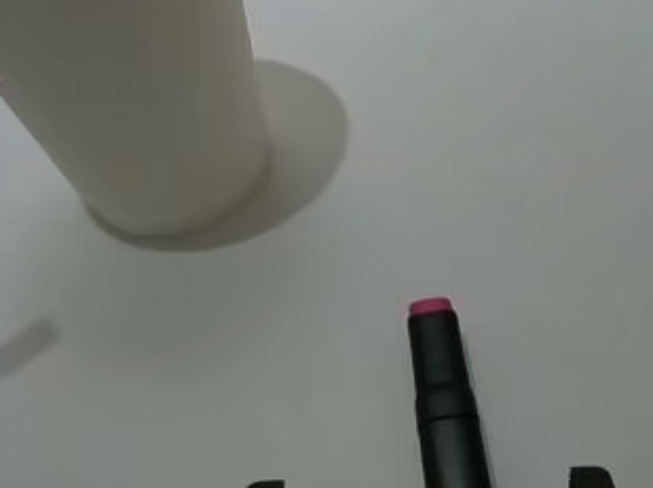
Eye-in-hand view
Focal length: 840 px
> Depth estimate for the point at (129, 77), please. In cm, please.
21.1 cm
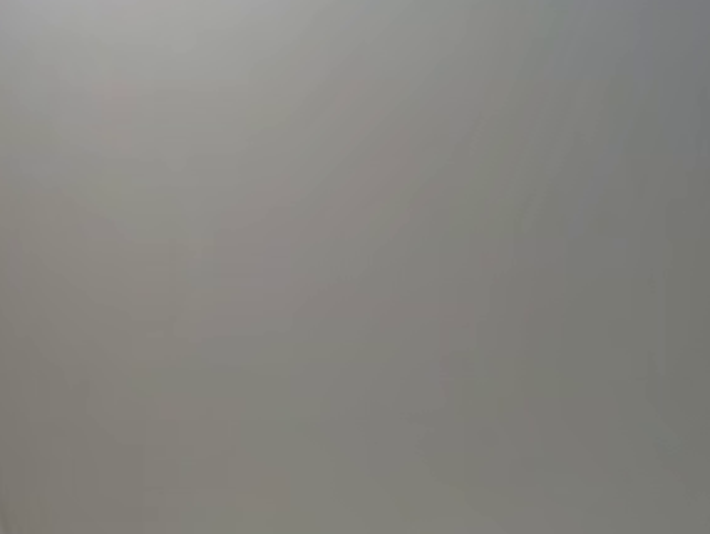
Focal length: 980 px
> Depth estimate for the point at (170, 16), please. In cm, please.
72.3 cm
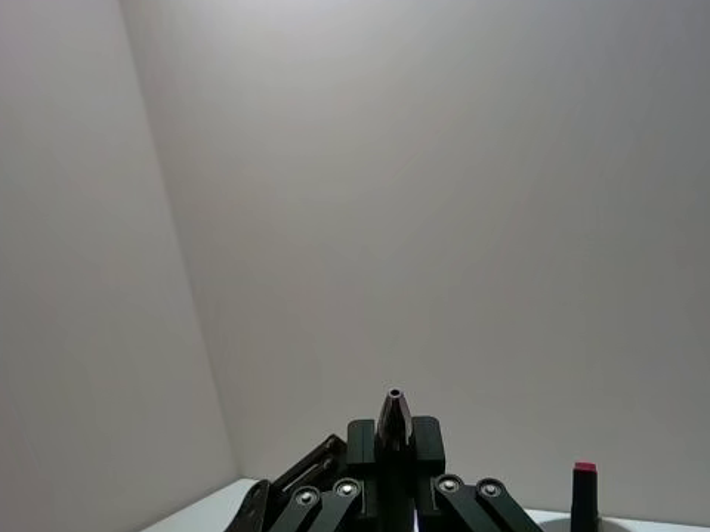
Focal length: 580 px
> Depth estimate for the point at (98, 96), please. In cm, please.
91.3 cm
